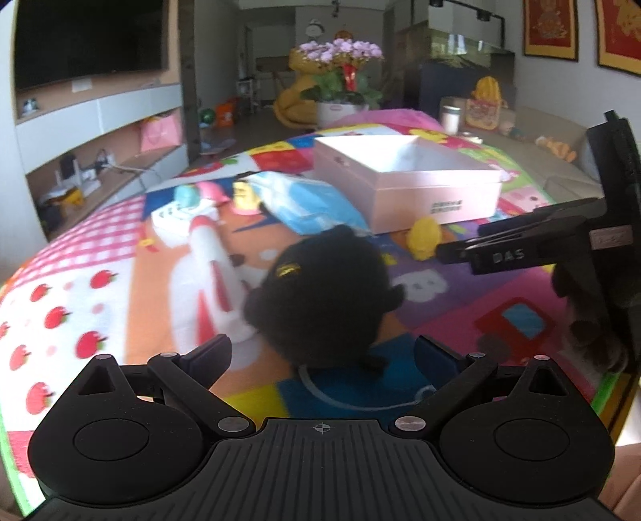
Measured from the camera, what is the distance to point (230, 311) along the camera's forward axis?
7.11 inches

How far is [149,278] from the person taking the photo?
25.0 cm

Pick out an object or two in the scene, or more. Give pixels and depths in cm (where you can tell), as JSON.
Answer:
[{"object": "black plush toy", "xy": [324, 296]}, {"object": "corn", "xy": [424, 237], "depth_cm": 27.1}]

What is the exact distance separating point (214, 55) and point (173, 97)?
2252 mm

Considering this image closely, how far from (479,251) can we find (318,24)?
239.30 inches

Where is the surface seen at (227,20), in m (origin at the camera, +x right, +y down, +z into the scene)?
(-1.517, -3.936, 3.465)

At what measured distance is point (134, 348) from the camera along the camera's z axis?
182 mm

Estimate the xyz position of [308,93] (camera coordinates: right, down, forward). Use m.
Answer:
(-0.063, -0.833, 1.296)

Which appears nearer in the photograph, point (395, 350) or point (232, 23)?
point (395, 350)

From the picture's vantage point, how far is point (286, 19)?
4.252m

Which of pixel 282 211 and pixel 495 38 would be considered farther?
pixel 495 38

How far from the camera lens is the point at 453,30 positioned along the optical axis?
251.9cm

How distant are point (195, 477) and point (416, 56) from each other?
9.692ft

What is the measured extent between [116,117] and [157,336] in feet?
5.389

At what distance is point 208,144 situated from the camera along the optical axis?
2781mm

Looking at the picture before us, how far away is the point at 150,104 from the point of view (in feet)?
5.062

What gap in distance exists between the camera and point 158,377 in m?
0.076

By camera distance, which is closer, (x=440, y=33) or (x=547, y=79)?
(x=547, y=79)
